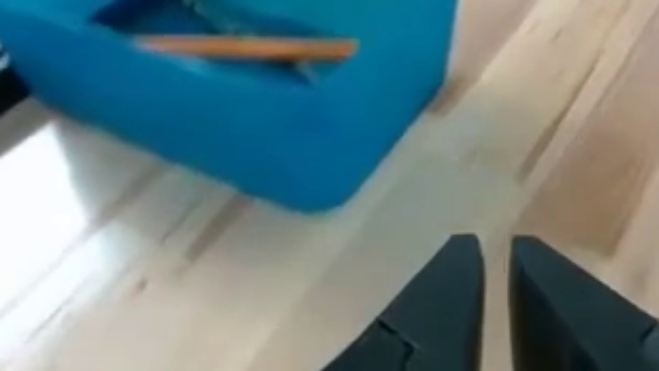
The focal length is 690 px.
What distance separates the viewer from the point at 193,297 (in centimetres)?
25.4

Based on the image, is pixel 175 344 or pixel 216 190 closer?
pixel 175 344

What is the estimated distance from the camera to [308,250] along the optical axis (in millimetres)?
261

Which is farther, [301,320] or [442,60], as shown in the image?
[442,60]

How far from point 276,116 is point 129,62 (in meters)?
0.06

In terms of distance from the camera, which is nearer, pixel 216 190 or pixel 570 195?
pixel 570 195

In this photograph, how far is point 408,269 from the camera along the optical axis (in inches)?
9.76

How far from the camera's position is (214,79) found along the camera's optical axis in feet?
0.77

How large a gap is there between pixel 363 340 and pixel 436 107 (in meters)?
0.25

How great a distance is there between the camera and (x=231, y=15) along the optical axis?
379 mm

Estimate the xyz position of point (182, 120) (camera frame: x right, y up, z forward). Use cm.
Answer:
(-5.4, 2.5, 26.9)

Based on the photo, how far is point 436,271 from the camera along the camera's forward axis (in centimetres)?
8.8

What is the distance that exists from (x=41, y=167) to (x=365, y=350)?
27.6 cm

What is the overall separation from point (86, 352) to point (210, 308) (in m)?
0.04

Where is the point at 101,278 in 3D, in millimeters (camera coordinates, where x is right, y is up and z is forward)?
(-80, -33, 266)

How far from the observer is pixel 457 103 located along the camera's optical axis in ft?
1.01

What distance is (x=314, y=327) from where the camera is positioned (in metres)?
0.24

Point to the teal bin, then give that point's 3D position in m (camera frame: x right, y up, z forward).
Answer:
(246, 15), at (-0.043, 0.091, 0.378)
